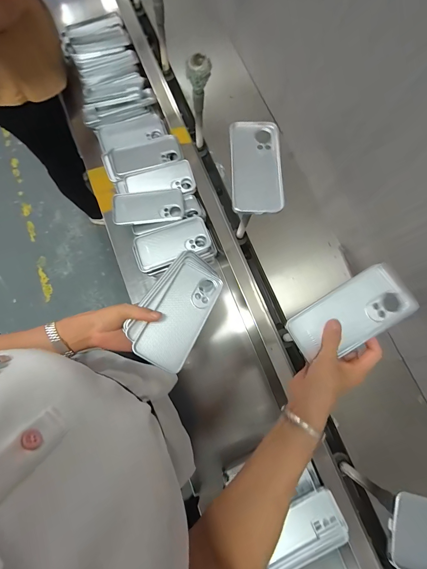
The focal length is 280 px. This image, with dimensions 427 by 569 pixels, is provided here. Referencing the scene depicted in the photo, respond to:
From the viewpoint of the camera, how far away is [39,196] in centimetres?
156.3

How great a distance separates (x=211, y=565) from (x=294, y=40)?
840 mm

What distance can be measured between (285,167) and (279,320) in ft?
1.374

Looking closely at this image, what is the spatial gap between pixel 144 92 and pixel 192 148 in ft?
0.726

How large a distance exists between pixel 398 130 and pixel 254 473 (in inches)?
19.80

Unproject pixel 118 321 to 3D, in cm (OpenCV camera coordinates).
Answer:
(-14.2, 5.4, 41.3)

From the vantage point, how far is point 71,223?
1.501 meters

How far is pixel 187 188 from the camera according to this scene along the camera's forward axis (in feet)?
2.259

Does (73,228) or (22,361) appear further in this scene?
(73,228)

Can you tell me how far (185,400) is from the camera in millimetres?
932

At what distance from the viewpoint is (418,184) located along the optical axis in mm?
426

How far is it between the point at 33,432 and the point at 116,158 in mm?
648

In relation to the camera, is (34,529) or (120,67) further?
(120,67)

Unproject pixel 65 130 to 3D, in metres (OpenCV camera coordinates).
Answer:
(-0.659, -0.684, 1.202)

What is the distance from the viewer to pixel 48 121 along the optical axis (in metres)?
1.173

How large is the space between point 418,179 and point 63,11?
2531 mm

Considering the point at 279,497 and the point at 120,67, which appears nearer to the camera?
the point at 279,497

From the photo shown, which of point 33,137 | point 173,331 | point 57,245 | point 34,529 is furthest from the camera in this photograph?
point 57,245

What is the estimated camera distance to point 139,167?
2.208ft

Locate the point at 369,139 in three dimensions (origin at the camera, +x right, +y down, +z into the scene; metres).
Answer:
(0.248, -0.233, 0.456)

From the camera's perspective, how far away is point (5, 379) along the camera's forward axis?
226 mm

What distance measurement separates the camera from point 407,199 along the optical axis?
46.3 centimetres

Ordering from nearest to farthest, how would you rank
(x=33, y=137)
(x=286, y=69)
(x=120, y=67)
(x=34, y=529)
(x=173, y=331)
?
1. (x=34, y=529)
2. (x=173, y=331)
3. (x=286, y=69)
4. (x=120, y=67)
5. (x=33, y=137)
